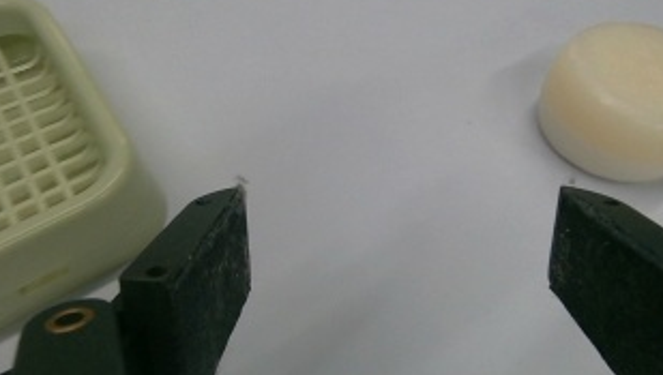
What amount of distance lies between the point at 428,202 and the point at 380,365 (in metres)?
0.064

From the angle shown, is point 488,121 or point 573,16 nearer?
point 488,121

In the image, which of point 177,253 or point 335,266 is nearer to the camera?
point 177,253

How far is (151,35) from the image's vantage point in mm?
232

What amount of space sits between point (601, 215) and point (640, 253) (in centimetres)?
1.3

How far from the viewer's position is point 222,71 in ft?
0.714

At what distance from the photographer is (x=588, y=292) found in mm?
86

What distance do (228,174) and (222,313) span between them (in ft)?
0.342

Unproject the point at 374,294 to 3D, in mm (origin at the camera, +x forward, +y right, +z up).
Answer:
(156, 15, -36)

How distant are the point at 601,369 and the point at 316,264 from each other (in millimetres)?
98

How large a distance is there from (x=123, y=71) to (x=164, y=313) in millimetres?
180

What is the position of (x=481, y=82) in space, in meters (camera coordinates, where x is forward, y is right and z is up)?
(0.216, 0.071, 0.049)

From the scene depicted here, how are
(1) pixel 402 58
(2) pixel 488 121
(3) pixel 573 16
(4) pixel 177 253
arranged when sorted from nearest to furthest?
(4) pixel 177 253, (2) pixel 488 121, (1) pixel 402 58, (3) pixel 573 16

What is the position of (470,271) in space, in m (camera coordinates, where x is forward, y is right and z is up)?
(0.162, 0.049, -0.029)

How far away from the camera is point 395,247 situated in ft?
0.547

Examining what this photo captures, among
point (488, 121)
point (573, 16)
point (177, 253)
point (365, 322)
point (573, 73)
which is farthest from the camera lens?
point (573, 16)

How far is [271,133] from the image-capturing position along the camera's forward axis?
19.6 centimetres

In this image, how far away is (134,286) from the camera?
0.068 metres

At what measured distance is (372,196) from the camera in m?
0.179

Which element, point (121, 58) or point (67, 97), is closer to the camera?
point (67, 97)

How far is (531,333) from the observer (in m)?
0.149

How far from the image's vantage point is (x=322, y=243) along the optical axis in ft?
0.549
